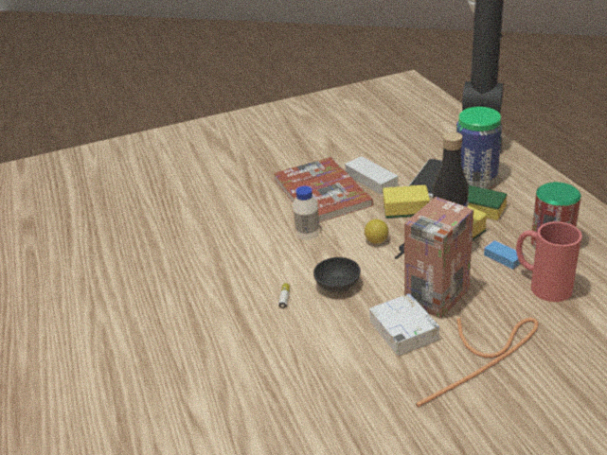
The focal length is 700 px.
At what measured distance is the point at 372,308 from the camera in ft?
3.62

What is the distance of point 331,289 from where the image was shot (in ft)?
3.81

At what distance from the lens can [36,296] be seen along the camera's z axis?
1253mm

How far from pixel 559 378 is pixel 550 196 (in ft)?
1.09

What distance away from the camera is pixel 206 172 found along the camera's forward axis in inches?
61.76

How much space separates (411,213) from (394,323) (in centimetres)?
33.6

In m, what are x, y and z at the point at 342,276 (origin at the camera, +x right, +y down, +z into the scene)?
(0.067, 0.085, 1.217)

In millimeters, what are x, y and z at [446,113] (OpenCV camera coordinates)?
(350, -278, 1710)

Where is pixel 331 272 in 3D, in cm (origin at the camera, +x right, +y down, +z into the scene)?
(5.0, 7.9, 122.2)

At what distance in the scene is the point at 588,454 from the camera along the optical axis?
883 millimetres

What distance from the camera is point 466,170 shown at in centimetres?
138.9

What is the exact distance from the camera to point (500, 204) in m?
1.31

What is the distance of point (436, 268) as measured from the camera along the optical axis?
106.2cm

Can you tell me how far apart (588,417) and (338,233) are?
0.57m

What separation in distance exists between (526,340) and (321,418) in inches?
13.22

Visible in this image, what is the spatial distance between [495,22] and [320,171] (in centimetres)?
46.1

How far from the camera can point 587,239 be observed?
1248 millimetres

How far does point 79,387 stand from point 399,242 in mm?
598
